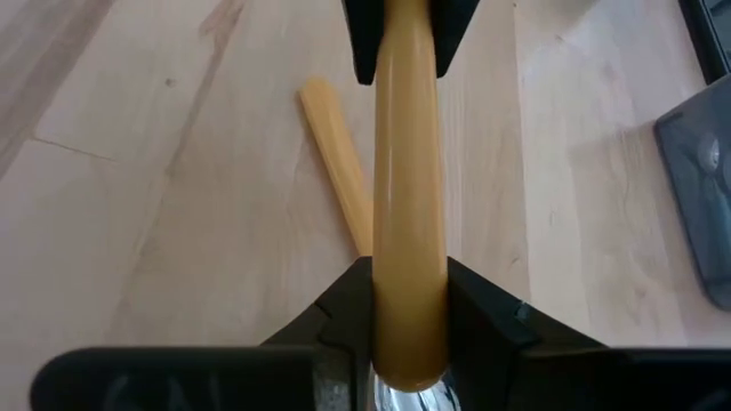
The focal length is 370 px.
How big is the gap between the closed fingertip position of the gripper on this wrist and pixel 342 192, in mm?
68

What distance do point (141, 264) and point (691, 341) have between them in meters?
0.33

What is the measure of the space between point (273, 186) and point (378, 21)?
0.306 feet

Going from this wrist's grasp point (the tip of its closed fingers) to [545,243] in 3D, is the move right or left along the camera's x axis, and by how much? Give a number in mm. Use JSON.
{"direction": "right", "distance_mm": 96}

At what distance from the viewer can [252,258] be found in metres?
0.15

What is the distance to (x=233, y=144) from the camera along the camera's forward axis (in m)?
0.16

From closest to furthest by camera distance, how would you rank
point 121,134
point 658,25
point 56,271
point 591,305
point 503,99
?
point 56,271, point 121,134, point 591,305, point 503,99, point 658,25

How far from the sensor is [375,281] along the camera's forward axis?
85 millimetres

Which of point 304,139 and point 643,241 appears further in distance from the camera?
point 643,241

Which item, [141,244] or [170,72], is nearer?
[141,244]

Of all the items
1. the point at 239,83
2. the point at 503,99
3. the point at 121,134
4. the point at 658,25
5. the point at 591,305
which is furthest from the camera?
the point at 658,25

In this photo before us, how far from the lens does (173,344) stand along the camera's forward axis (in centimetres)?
12.6

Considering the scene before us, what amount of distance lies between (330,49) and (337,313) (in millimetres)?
172

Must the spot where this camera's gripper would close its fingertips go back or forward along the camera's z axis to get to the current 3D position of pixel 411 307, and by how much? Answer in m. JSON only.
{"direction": "back", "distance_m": 0.027}

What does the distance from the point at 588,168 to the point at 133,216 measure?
284 millimetres

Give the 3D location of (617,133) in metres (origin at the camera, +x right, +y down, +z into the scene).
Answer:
(0.207, -0.062, 0.306)

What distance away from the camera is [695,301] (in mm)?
267

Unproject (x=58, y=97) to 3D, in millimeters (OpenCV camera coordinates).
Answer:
(-116, -41, 137)

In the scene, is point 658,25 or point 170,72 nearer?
point 170,72

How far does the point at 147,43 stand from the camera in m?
0.16

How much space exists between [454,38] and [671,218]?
1.001 feet

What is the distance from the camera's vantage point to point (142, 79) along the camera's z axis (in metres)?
0.15

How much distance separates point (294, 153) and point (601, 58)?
12.76 inches

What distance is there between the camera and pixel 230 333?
134 millimetres

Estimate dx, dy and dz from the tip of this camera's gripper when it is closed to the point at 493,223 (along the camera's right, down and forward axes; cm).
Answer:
(6.1, -0.9, 10.0)

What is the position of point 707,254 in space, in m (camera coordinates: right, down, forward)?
(0.259, 0.036, 0.280)

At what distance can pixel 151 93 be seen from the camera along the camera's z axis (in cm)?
15.3
